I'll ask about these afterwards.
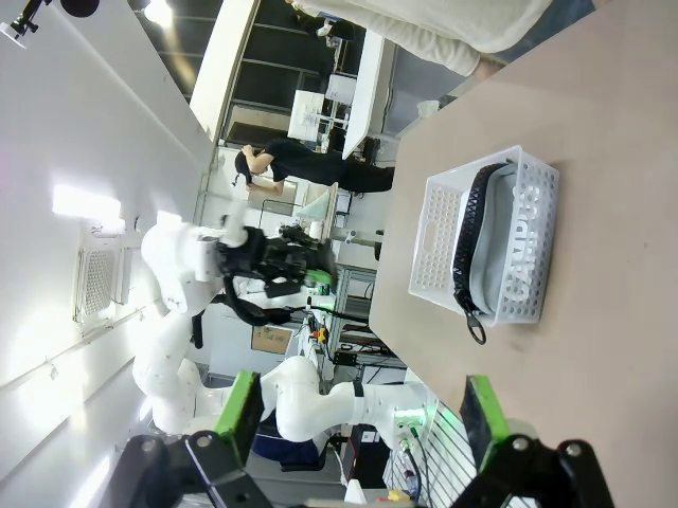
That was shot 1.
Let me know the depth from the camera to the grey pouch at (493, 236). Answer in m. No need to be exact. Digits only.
0.4
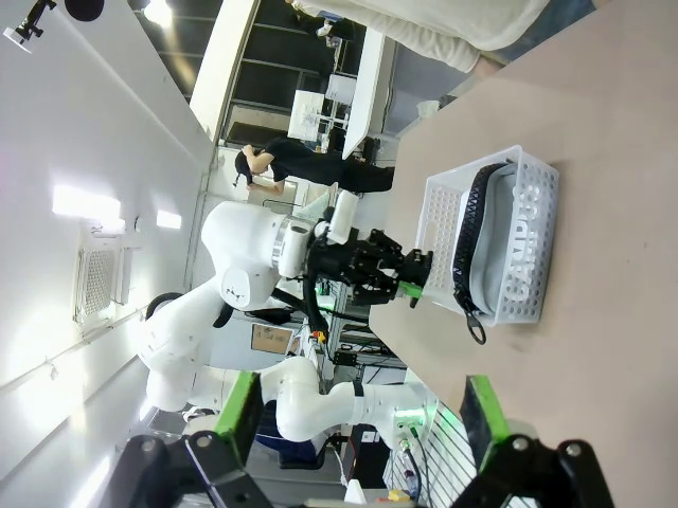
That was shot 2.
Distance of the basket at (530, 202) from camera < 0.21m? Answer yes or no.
no
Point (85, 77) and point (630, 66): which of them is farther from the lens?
point (85, 77)
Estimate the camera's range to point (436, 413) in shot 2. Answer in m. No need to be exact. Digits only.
0.9
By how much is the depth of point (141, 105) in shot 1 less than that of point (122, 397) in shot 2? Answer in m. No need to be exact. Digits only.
0.7
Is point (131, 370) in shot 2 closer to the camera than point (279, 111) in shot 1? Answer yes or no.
yes
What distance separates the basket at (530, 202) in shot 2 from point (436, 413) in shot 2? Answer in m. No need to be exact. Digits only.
0.7
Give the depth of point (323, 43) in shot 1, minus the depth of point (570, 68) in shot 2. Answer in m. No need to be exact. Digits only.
5.1
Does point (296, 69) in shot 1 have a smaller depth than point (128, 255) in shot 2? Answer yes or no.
no
